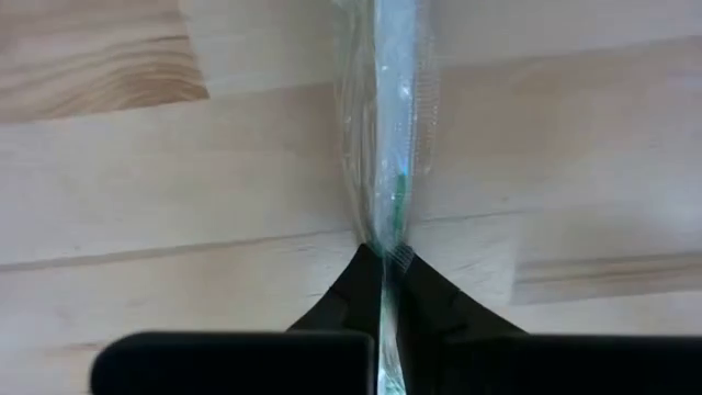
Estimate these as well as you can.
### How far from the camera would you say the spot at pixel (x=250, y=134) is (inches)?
around 3.4 inches

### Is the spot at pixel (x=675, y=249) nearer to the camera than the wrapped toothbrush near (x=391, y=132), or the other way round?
the wrapped toothbrush near (x=391, y=132)

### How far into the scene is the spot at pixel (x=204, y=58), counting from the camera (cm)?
around 7.6 centimeters

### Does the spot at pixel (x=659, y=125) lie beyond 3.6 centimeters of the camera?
yes

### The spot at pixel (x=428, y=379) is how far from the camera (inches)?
around 2.6 inches

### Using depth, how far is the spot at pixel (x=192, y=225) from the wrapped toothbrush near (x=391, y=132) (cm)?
around 6.2 centimeters

